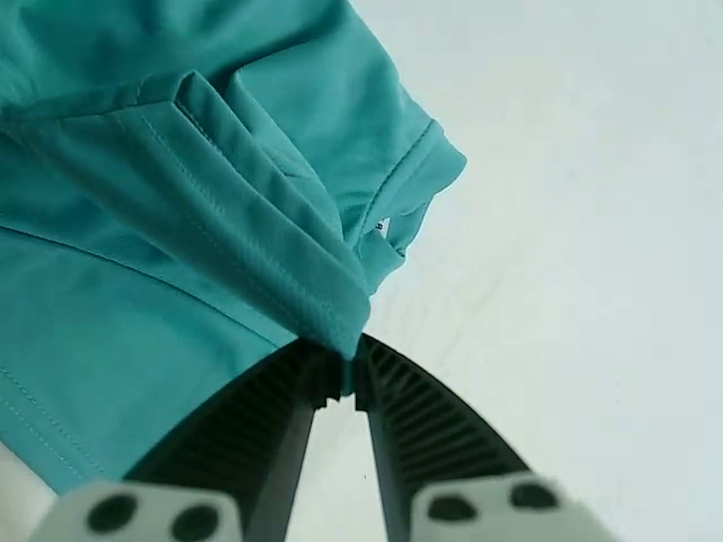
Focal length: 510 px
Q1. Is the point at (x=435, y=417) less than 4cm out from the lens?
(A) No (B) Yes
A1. (A) No

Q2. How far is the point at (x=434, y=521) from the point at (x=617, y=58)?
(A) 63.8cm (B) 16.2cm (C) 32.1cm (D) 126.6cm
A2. (C) 32.1cm

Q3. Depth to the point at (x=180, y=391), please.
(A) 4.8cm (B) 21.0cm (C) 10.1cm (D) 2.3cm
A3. (B) 21.0cm

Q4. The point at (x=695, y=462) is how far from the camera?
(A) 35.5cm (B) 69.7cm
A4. (A) 35.5cm

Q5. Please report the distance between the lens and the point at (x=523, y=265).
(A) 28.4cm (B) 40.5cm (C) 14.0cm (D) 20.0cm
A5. (A) 28.4cm

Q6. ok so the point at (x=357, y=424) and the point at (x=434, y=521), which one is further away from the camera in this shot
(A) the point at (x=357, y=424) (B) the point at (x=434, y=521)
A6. (A) the point at (x=357, y=424)

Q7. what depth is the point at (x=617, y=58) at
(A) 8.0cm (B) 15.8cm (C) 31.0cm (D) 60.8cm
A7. (C) 31.0cm

